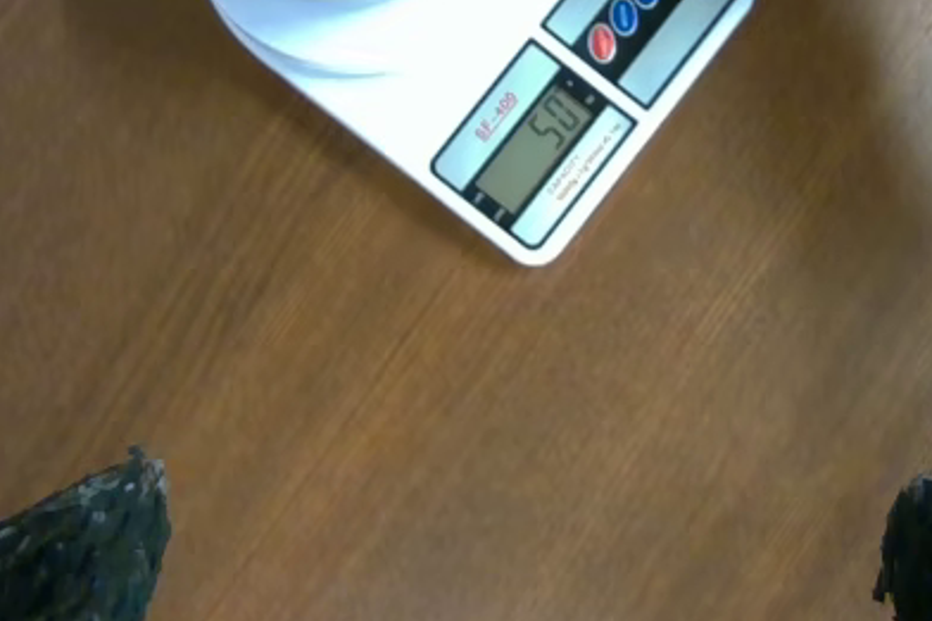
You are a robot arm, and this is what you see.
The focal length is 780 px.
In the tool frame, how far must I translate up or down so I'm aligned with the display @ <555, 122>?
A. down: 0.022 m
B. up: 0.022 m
A
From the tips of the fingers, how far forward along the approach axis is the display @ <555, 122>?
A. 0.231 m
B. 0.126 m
A
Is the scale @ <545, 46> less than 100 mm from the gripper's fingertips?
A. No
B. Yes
A
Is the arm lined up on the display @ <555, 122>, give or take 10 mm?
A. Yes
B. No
B
